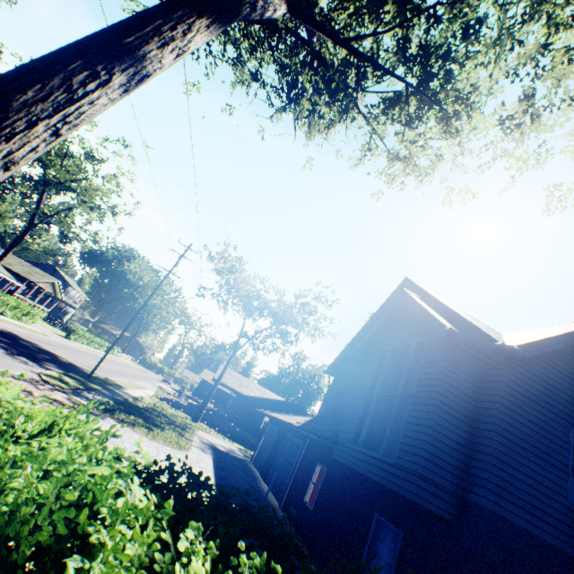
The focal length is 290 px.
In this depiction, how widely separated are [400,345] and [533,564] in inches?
209

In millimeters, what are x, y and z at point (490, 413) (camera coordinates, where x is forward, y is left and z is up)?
(6668, -4720, -2948)

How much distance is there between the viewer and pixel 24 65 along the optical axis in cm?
219

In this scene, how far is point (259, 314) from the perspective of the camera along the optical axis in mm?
34031

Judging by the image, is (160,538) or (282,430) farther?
(282,430)

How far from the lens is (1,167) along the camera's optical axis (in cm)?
209

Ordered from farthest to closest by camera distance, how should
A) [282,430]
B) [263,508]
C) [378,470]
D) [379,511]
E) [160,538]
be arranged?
[282,430]
[379,511]
[378,470]
[263,508]
[160,538]

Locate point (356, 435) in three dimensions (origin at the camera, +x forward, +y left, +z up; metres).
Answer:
(9.34, -2.26, -4.83)

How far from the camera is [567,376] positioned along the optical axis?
7.46 meters

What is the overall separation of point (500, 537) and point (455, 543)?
0.86 meters

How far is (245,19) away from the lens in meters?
4.04

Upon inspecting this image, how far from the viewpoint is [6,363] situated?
12.6 meters

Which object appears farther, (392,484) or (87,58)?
(392,484)

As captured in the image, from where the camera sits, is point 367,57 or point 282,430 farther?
point 282,430

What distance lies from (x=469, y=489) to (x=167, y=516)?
23.1 ft

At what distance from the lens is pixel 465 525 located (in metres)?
5.88

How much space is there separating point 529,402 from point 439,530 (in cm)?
363

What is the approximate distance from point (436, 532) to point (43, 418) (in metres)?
7.87

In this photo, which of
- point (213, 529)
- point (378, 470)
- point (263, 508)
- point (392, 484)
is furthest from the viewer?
point (378, 470)

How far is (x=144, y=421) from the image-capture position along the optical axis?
15711 millimetres

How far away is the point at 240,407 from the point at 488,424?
131 feet

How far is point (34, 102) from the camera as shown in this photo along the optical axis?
216 cm

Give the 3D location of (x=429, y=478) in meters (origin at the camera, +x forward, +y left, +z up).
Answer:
(6.20, -3.07, -4.14)
